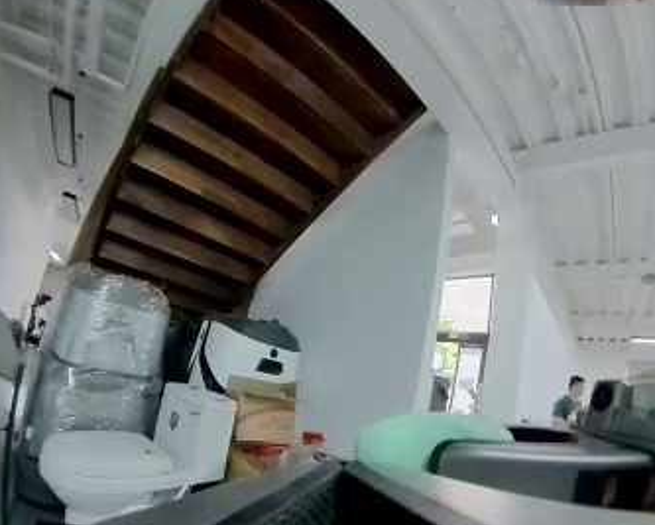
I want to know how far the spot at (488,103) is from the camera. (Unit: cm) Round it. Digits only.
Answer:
155
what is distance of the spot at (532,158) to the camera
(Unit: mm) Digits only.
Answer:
1733
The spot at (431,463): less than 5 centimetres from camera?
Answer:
no
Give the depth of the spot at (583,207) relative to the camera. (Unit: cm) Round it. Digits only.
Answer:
204
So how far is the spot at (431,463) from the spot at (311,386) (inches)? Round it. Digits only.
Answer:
62
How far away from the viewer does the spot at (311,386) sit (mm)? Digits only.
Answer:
1550
